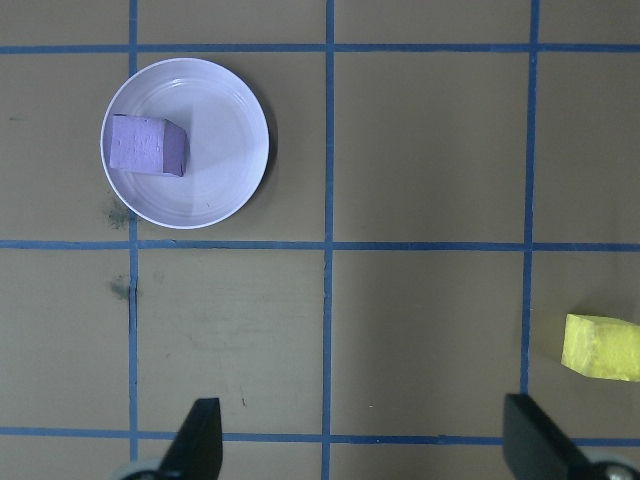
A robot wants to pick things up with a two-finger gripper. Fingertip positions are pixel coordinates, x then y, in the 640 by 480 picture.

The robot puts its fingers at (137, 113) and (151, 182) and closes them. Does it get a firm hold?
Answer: Yes

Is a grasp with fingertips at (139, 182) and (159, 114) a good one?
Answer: Yes

